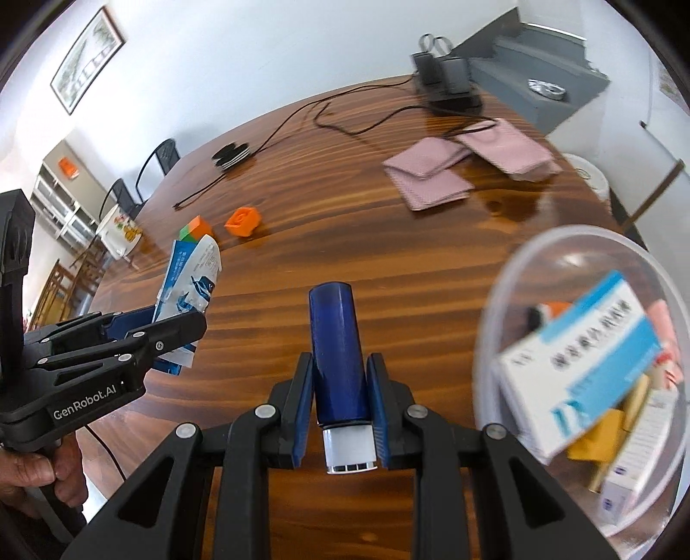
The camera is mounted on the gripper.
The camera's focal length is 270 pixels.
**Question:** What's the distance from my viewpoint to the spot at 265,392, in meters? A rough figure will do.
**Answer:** 0.19 meters

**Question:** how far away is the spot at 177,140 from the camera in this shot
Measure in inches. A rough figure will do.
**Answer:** 67 inches

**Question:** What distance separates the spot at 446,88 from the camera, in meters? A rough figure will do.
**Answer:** 0.31 meters

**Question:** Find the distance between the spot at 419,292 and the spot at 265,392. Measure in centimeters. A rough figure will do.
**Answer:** 14 centimeters

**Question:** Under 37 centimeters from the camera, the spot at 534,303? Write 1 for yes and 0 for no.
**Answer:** 1

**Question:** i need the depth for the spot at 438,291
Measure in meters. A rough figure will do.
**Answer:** 0.19 meters

